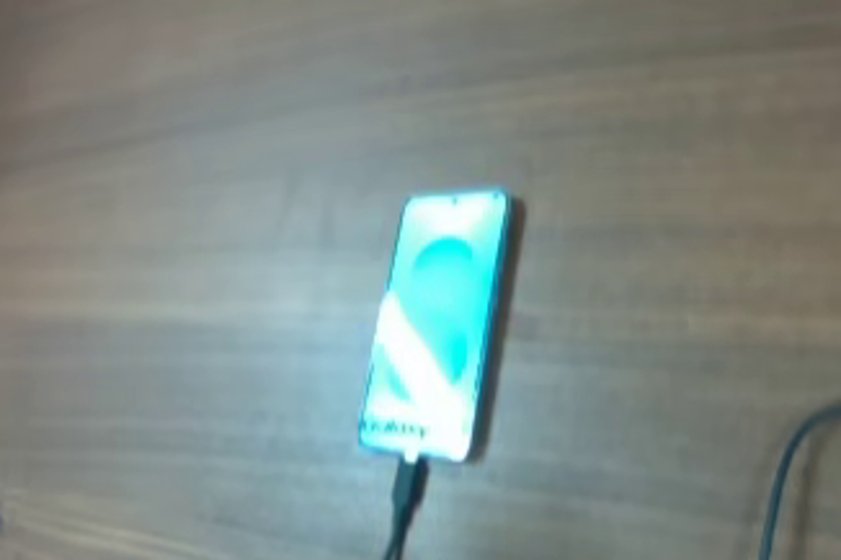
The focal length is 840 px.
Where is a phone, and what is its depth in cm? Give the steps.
Pixel: (434, 323)
Edge pixels: (415, 456), (459, 192)
Apparent span = sqrt((459 - 415)^2 + (456 - 192)^2) = 268 px
True span ≈ 14.8 cm
Depth = focal length * true span / apparent span = 840 * 14.8 / 268 = 46.4 cm
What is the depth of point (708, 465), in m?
0.375
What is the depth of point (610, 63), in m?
0.458
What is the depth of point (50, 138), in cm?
65.9
